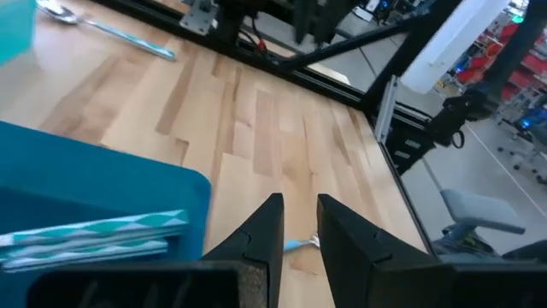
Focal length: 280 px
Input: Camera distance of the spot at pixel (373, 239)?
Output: 0.068 meters
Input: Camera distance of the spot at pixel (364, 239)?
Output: 0.068 meters
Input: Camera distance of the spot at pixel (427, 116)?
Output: 0.768 meters
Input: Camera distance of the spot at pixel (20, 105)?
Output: 0.281 meters
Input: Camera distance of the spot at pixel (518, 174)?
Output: 3.488 meters
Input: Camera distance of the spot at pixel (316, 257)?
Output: 0.308 meters
